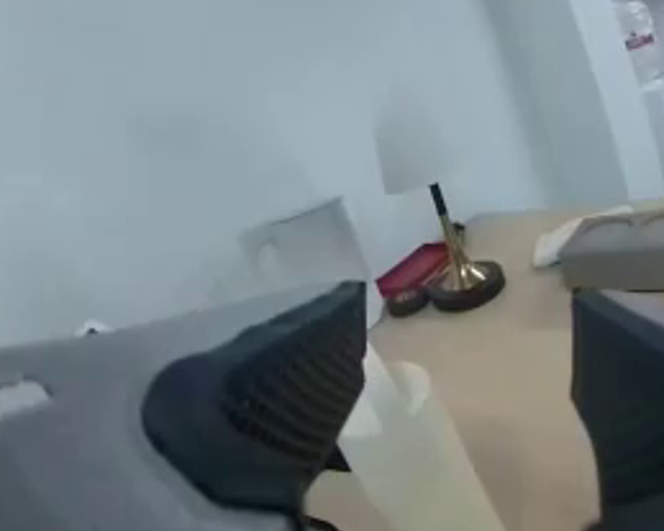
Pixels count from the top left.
Next, the distance between pixel [521, 311] and pixel [467, 121]. Use cm. No need to be exact. Reply in plain English.
=> Around 68 centimeters.
Please tell me the depth of pixel [467, 121] as seen from the camera. Use cm. No need to be exact. Reply in plain English.
=> About 100 centimeters from the camera.
Could you estimate how far pixel [555, 65] is from the camera? Use cm. No need to be exact. Reply in plain English.
=> Looks like 102 centimeters.
